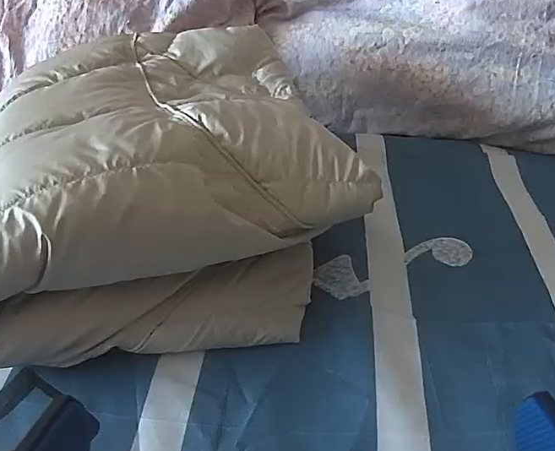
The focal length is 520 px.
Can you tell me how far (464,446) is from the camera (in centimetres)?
24.0

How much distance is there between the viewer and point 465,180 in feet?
1.564

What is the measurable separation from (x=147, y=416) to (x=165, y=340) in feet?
0.155

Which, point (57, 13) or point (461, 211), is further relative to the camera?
point (57, 13)

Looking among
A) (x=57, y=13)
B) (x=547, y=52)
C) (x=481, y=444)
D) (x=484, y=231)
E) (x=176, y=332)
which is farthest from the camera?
(x=57, y=13)

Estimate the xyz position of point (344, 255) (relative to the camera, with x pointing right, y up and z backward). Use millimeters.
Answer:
(50, -22, -386)

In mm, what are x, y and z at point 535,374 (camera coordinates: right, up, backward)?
(154, -88, -273)

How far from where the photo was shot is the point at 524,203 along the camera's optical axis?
0.434 metres

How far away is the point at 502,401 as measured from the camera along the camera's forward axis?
0.853 feet

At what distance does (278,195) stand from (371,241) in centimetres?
12.9

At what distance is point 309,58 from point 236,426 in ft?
1.321

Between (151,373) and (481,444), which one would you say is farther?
(151,373)

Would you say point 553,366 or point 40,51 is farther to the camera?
point 40,51

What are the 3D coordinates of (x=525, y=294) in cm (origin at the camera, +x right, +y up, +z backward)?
(17.4, -4.7, -33.2)

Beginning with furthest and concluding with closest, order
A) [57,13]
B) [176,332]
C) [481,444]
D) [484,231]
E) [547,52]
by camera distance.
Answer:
[57,13], [547,52], [484,231], [176,332], [481,444]

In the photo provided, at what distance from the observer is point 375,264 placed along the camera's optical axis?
1.231ft

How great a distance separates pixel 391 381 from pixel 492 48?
378mm

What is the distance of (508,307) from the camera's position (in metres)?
0.323

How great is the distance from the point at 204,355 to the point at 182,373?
0.019 metres

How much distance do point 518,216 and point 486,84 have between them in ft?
0.558

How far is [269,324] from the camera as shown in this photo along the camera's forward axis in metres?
0.307

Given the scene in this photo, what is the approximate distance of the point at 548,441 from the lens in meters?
0.091

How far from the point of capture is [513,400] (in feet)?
0.851
